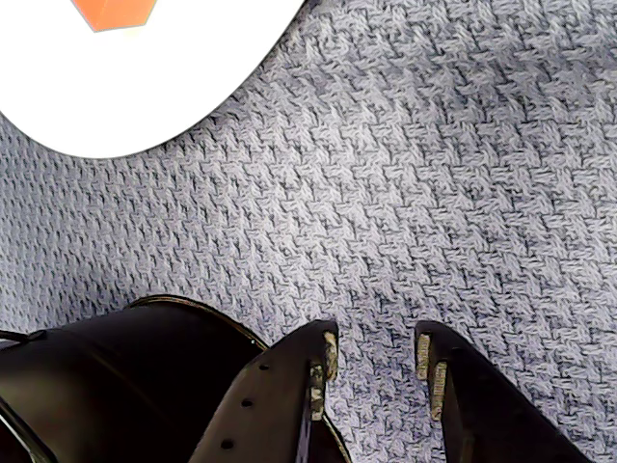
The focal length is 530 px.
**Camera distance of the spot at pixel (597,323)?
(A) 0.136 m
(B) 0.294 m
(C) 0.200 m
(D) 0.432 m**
A

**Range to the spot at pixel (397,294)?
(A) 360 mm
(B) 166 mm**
B

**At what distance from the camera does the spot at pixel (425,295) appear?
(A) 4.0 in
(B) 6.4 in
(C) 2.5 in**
B

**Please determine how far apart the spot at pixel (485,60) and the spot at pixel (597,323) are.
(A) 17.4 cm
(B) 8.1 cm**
B

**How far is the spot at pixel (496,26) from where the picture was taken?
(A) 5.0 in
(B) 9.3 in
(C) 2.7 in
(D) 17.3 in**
A

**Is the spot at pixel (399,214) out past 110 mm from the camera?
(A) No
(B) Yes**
B

